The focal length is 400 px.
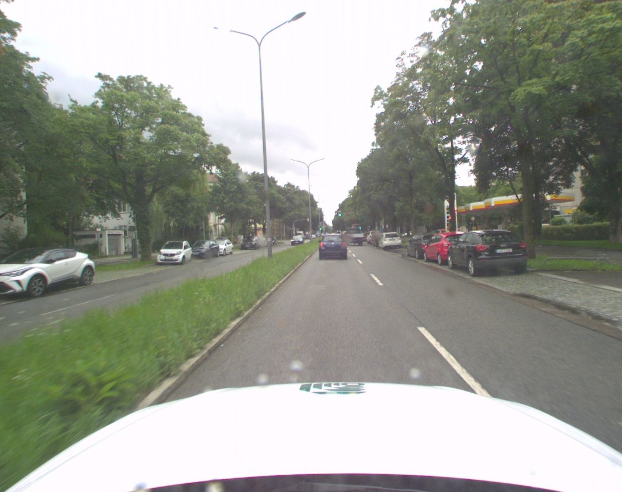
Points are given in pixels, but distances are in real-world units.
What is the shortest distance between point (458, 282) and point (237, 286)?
23.0ft

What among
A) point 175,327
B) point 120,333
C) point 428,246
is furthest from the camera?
point 428,246

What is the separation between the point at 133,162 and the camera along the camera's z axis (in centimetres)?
2746

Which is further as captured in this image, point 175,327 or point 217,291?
point 217,291

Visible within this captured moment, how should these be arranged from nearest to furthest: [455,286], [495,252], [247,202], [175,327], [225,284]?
1. [175,327]
2. [225,284]
3. [455,286]
4. [495,252]
5. [247,202]

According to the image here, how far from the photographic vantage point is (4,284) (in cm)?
1257

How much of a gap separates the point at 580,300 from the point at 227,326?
24.2ft

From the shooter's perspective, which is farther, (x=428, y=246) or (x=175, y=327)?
(x=428, y=246)

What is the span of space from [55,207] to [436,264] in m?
23.3

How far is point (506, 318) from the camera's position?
687 centimetres

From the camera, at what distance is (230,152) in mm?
28356

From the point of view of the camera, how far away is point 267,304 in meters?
8.83

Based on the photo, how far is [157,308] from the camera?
568 centimetres

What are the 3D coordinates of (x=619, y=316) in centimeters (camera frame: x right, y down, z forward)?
(532, 120, 668)

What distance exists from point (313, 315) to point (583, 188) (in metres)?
31.7

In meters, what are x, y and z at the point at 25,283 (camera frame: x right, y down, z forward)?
(-8.90, 1.14, 12.87)

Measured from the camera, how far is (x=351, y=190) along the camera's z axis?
238ft

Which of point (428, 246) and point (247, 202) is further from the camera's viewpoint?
point (247, 202)

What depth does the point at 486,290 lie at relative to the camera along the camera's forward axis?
33.3 feet

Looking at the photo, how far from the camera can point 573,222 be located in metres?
37.8

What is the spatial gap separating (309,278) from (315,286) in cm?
202

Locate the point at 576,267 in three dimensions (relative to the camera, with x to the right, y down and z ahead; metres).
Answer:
(8.40, 0.67, 12.25)

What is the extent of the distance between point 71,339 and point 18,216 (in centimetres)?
3235
